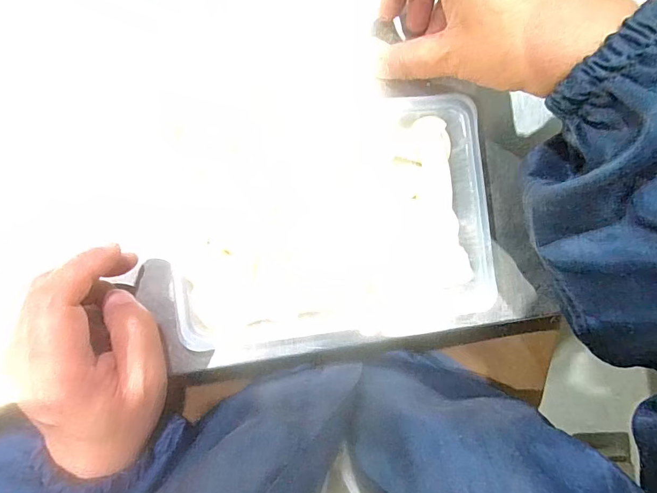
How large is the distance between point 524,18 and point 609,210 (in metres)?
0.10

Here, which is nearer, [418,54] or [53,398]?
[53,398]

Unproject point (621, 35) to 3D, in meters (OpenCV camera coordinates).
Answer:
(0.123, -0.089, 0.167)

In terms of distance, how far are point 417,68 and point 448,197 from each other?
0.294ft

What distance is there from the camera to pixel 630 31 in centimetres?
16.7

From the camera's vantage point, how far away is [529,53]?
187 millimetres

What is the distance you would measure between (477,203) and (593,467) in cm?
16.8

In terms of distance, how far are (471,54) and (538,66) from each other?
0.04 m

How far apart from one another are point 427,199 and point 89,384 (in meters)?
0.23

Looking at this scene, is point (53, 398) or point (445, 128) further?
point (445, 128)

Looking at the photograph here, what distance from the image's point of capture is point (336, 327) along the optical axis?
287mm

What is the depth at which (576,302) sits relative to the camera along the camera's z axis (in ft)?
0.85

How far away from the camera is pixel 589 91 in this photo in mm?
175

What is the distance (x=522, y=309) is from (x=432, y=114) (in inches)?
6.18

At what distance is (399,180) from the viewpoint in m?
0.28

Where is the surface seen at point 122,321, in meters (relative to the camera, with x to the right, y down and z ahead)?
(-0.116, 0.042, 0.224)

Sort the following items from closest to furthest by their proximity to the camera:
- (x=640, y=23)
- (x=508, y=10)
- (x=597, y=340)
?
(x=640, y=23) → (x=508, y=10) → (x=597, y=340)

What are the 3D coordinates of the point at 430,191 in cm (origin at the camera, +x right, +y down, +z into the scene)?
(7.1, -3.9, 27.8)

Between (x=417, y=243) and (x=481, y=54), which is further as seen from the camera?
(x=417, y=243)

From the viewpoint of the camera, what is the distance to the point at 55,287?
0.19 m

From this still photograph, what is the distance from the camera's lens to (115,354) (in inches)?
8.75

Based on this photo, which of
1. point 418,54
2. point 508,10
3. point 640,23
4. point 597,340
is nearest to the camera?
point 640,23

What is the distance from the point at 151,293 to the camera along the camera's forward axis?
27.1 cm
